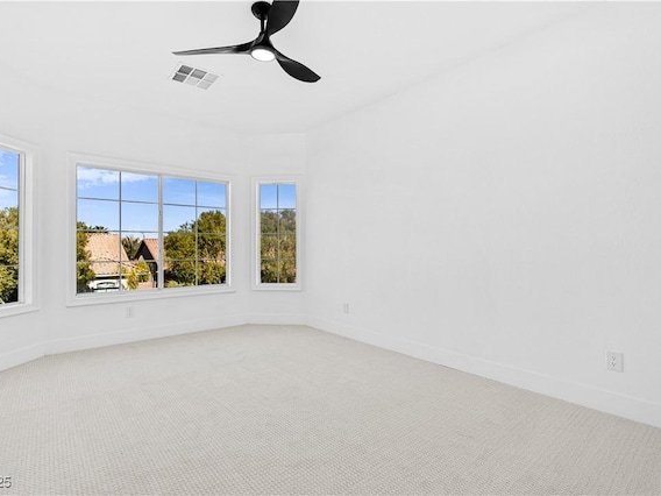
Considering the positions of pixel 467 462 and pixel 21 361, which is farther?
pixel 21 361

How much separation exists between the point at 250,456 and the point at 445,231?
260 centimetres

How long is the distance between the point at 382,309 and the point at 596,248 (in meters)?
2.16

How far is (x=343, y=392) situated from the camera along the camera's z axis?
3.05 metres

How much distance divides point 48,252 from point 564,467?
184 inches

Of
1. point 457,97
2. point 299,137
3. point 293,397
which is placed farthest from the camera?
point 299,137

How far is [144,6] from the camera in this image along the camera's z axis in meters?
2.65

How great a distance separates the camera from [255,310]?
18.3ft

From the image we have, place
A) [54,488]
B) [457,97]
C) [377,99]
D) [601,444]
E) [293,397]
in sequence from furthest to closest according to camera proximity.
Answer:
1. [377,99]
2. [457,97]
3. [293,397]
4. [601,444]
5. [54,488]

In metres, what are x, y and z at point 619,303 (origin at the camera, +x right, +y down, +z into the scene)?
(1.93, 0.37, 2.70)

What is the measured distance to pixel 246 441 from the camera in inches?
89.0

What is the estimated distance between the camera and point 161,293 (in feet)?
15.7

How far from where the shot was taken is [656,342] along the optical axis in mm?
2556

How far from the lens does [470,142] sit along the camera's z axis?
3.57 metres

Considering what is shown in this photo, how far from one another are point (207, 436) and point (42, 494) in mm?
813

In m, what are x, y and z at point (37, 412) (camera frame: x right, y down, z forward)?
(-1.98, 1.11, 2.60)

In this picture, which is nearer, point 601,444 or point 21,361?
point 601,444

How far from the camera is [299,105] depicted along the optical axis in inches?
178

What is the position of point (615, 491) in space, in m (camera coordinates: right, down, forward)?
(1.31, 1.13, 1.87)

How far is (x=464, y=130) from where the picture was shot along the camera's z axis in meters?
3.62

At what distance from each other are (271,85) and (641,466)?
4003mm

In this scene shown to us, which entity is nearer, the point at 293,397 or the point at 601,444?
the point at 601,444

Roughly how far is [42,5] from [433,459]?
12.3 feet
